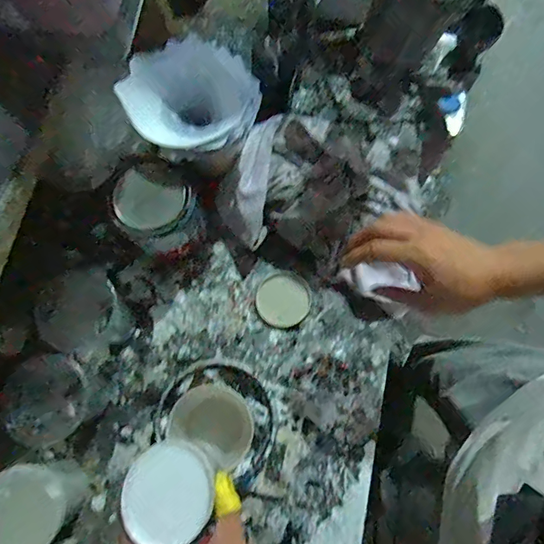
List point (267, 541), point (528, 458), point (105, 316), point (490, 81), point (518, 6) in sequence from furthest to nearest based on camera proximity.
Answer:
1. point (490, 81)
2. point (518, 6)
3. point (105, 316)
4. point (267, 541)
5. point (528, 458)

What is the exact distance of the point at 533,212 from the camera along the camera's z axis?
1.77m

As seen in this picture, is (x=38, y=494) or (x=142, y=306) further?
(x=142, y=306)

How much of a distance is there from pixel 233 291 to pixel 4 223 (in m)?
0.32

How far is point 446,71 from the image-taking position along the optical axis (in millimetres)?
909

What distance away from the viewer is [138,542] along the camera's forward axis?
347mm

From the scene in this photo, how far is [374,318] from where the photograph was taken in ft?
2.06

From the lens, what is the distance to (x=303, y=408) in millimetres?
592

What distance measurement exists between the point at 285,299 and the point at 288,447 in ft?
0.66

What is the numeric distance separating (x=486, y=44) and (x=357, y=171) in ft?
1.72

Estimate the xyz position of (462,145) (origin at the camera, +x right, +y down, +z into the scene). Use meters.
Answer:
(0.784, -0.521, 1.733)

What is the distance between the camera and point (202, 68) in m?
0.51

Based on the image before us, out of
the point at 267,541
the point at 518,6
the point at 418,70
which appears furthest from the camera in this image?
the point at 518,6

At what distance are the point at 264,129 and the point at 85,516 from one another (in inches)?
21.77

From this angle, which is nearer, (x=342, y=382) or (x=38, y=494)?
(x=38, y=494)

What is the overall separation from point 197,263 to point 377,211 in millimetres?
279

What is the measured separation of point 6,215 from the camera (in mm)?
378

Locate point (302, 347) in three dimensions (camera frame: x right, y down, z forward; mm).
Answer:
(43, 108, 620)

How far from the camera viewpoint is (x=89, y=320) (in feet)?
2.00

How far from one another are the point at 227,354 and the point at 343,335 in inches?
6.67

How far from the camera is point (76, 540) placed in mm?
528

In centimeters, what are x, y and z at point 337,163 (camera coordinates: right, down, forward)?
(9.2, -15.1, 59.4)

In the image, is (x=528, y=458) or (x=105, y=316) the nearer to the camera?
(x=528, y=458)
